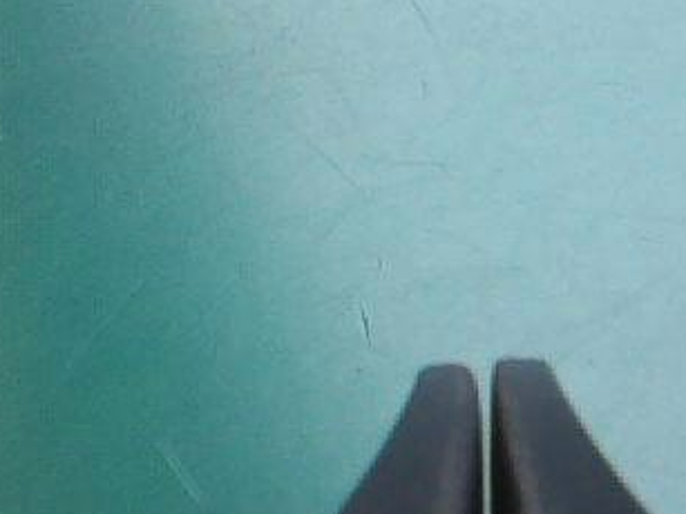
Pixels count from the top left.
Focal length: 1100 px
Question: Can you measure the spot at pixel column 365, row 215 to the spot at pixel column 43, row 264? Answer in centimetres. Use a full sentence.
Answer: distance from the spot at pixel column 365, row 215 to the spot at pixel column 43, row 264 is roughly 8.2 centimetres

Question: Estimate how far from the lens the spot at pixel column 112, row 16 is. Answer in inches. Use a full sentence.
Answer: The estimated depth of the spot at pixel column 112, row 16 from the camera is 12.8 inches.

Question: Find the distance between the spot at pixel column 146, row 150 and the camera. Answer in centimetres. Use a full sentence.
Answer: The range from the camera to the spot at pixel column 146, row 150 is 30.5 centimetres.

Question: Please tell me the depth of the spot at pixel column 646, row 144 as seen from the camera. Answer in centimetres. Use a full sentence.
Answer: The spot at pixel column 646, row 144 lies at roughly 28.5 centimetres from the camera.

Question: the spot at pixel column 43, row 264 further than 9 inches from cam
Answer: yes

